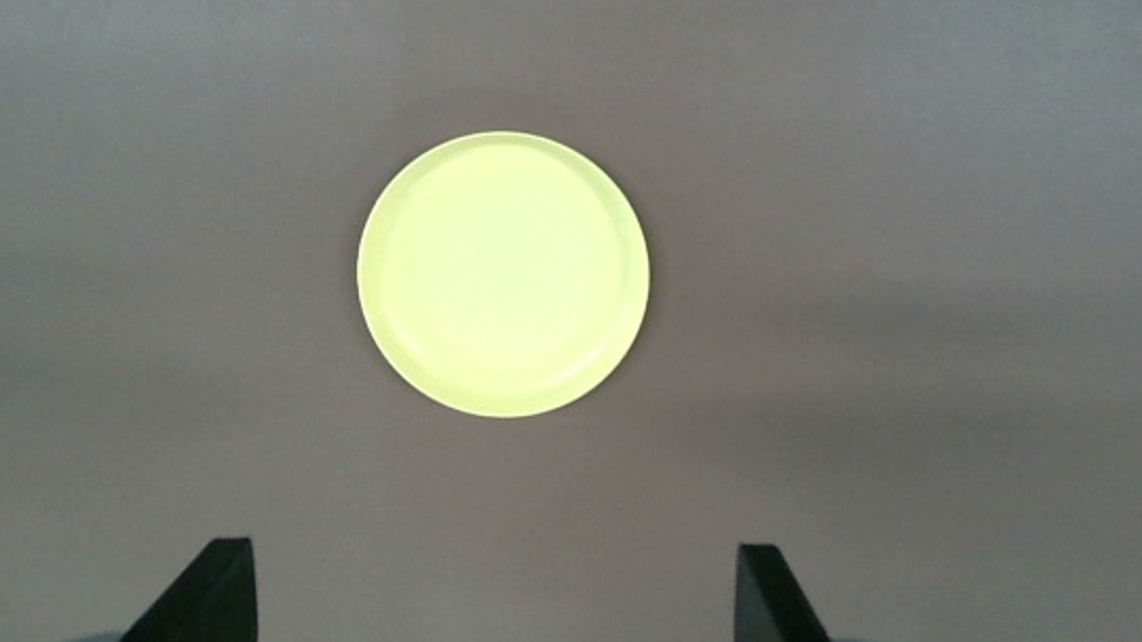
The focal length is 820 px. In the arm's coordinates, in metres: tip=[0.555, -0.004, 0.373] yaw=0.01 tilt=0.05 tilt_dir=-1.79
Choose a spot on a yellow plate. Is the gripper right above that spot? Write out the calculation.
Yellow plate: pixel (503, 275)
Where the gripper would land: (542, 266)
Offset right in the image ≈ -0.025 m
Offset up in the image ≈ -0.006 m
Image right, in the arm's axes = (cos(yaw), sin(yaw)) = (cos(0.01), sin(0.01)) = (1.000, 0.010)
Image up, in the arm's axes = (-sin(yaw), cos(yaw)) = (-0.010, 1.000)
Move = offset right · image right + offset up · image up = -0.025 · (1.000, 0.010) + (-0.006) · (-0.010, 1.000) = (-0.025, -0.006) m
New position = tip + move = (0.555, -0.004) + (-0.025, -0.006) = (0.530, -0.010) m
Distance to move = √((-0.025)² + (-0.006)²) = 0.026 m
Lined up (within 0.02 m)? 0.026 ≥ 0.02, so no
